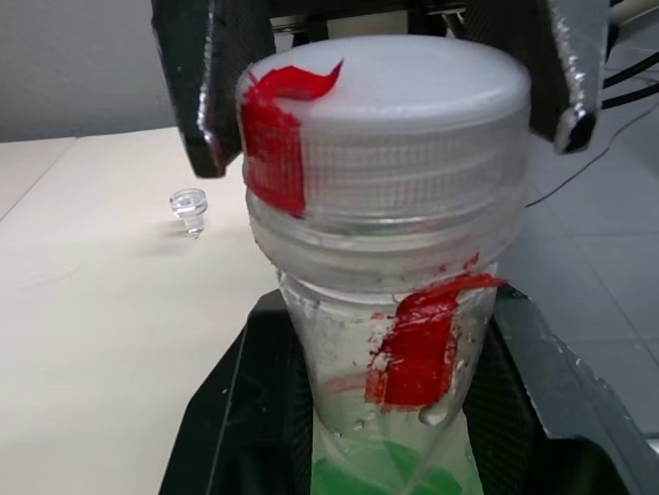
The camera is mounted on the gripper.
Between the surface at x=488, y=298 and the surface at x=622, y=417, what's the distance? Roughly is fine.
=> 2 cm
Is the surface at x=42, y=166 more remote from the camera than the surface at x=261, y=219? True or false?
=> true
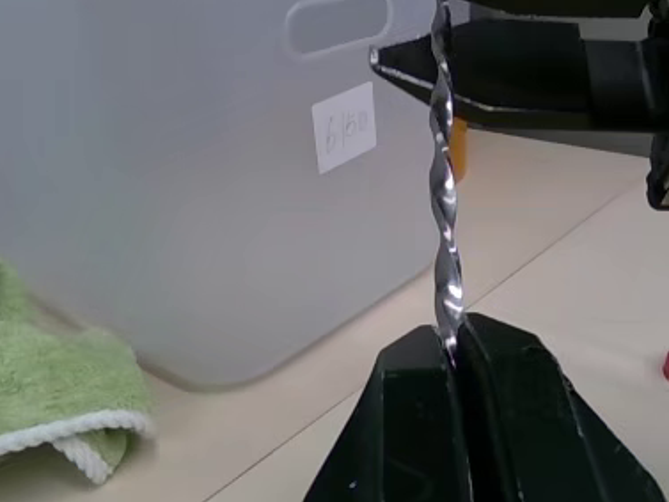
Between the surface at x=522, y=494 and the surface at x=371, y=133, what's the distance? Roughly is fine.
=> 37 cm
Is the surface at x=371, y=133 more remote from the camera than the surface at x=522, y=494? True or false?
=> true
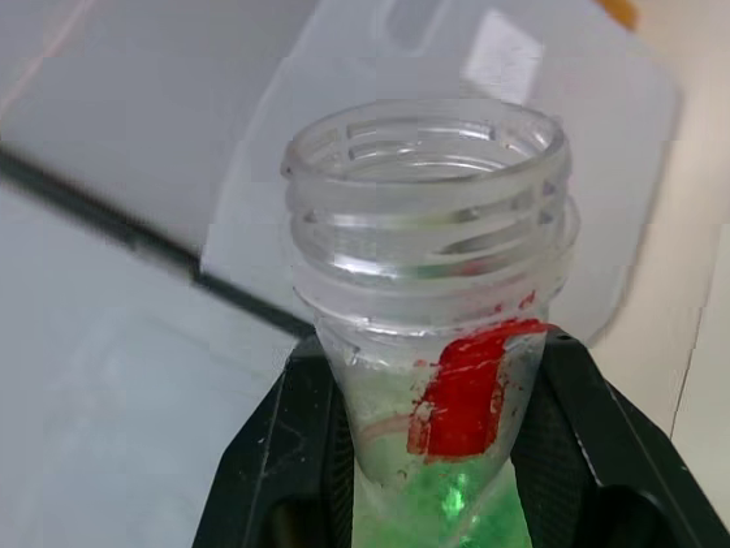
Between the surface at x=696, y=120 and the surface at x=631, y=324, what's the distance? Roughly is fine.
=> 16 cm
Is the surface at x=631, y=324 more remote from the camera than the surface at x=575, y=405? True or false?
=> true
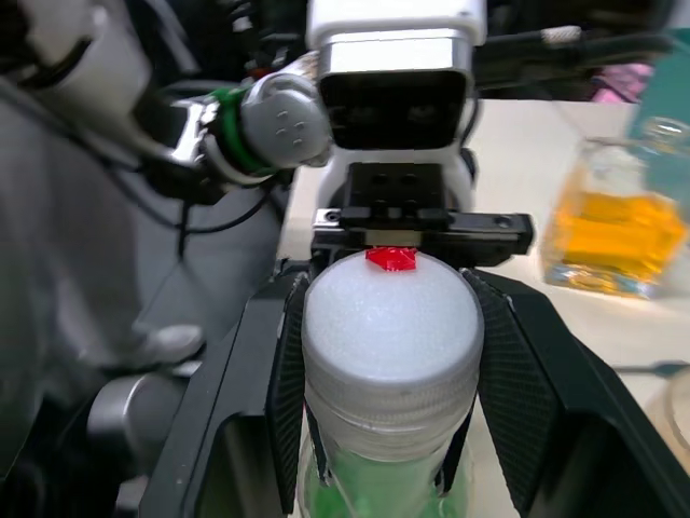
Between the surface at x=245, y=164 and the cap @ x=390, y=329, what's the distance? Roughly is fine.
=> 23 cm
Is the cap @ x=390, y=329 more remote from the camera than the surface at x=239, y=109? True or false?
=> false
